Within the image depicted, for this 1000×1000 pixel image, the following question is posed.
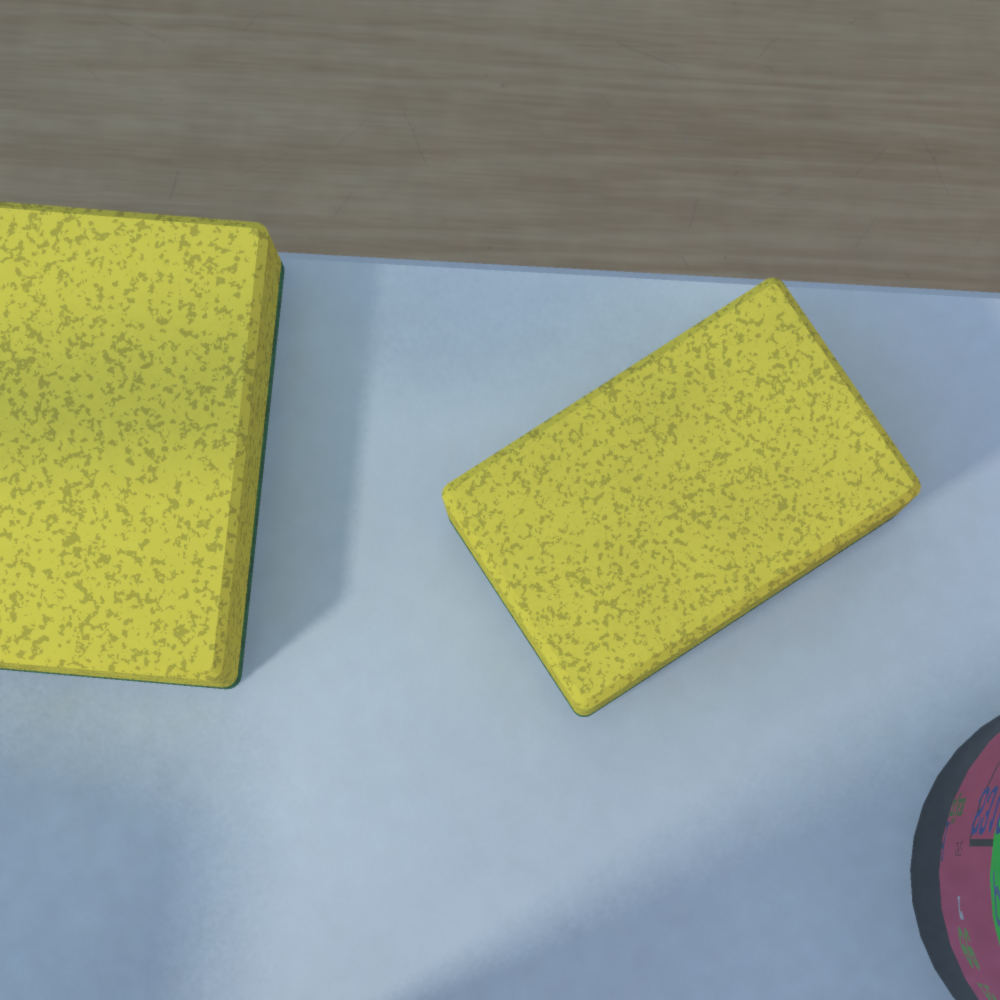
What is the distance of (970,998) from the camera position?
0.488m

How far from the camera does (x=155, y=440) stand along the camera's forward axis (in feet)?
1.655

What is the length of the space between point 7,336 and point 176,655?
0.083m

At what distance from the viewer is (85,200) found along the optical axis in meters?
1.238

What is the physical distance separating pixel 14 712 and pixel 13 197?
2.486 feet

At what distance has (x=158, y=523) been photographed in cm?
50.1

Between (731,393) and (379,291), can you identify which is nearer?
(731,393)

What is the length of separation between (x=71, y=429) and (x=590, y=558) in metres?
0.120

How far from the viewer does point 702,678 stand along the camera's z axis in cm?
52.7

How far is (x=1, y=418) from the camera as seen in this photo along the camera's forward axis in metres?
0.506

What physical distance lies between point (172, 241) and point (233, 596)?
0.082 meters

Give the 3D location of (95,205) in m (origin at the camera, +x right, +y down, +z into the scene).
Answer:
(-0.223, -0.162, 1.238)

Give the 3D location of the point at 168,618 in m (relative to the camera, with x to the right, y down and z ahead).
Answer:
(-0.074, 0.026, 0.498)

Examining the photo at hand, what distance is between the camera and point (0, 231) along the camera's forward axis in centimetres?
51.2

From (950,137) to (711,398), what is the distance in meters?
0.779

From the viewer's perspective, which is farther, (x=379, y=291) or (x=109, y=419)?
(x=379, y=291)

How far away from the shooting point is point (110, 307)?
0.509m

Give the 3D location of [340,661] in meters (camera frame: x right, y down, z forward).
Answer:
(-0.038, 0.038, 0.530)

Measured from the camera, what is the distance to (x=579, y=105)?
48.82 inches

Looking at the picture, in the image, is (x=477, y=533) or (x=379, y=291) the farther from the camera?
(x=379, y=291)

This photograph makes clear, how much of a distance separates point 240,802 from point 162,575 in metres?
0.062
